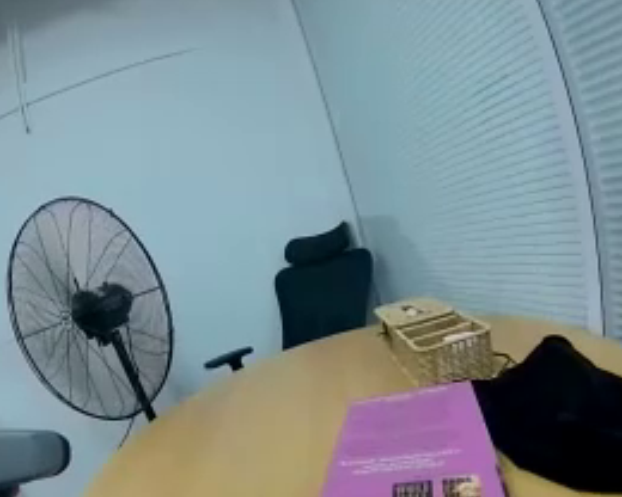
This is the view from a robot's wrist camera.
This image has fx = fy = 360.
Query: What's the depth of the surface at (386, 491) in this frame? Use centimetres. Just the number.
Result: 25
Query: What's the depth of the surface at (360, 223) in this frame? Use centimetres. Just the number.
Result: 158
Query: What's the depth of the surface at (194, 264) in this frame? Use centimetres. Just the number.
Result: 167
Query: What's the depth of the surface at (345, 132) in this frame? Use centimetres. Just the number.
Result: 148
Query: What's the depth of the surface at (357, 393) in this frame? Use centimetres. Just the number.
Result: 60
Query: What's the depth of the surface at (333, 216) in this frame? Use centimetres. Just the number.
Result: 176
